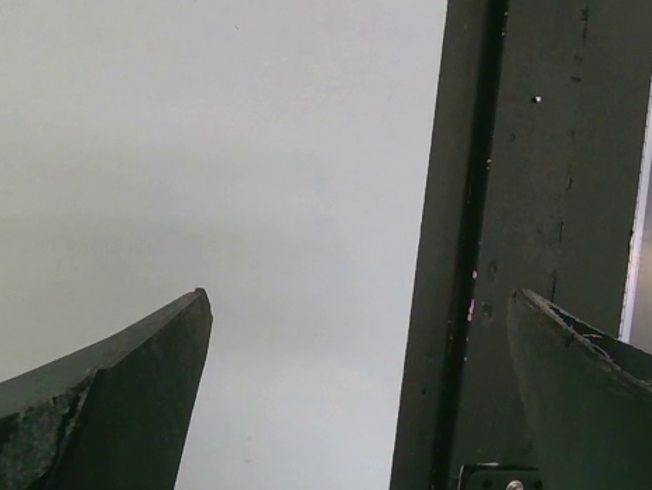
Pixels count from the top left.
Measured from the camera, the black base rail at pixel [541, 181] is 0.37 m away.
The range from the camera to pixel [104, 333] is 0.34 m.
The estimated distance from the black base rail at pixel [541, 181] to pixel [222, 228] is 0.22 m.
